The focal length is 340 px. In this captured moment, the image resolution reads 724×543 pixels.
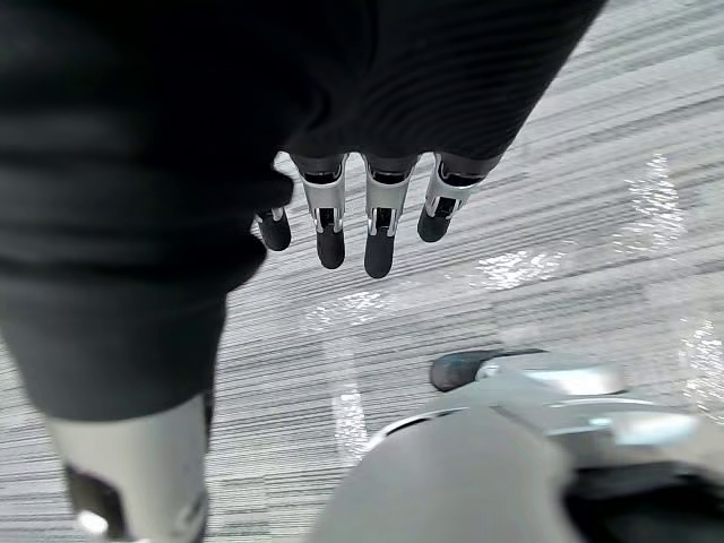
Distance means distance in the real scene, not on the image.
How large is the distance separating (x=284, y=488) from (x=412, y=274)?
447 millimetres

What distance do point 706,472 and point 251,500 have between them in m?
0.700

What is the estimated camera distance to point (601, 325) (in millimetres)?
491

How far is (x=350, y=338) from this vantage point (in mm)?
609

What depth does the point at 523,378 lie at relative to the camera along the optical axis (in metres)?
0.260

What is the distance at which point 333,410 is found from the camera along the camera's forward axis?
0.604m

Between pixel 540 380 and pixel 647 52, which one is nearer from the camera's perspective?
pixel 540 380

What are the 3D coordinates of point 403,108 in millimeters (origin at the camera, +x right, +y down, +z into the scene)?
(9, -33, 64)

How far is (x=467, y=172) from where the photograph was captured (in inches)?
4.48

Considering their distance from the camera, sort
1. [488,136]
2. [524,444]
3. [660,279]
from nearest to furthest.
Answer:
[488,136]
[524,444]
[660,279]

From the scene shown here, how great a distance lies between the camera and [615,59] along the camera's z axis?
1.726ft

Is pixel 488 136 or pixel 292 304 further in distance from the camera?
pixel 292 304

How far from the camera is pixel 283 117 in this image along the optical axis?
4.9cm

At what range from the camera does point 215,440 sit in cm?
67.6

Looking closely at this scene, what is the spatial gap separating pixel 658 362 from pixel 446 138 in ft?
1.877

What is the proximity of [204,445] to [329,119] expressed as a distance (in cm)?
6.9

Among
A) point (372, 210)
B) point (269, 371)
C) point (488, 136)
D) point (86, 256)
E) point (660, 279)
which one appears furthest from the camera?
point (269, 371)

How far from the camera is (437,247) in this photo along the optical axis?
0.578 metres

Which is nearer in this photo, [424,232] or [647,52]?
[424,232]

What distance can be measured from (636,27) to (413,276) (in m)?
0.517

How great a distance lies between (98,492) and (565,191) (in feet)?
2.041

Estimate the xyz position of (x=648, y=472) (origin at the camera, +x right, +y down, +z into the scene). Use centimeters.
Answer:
(9.2, 5.9, 10.5)

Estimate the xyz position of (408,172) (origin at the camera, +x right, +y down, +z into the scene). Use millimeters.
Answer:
(21, -42, 128)
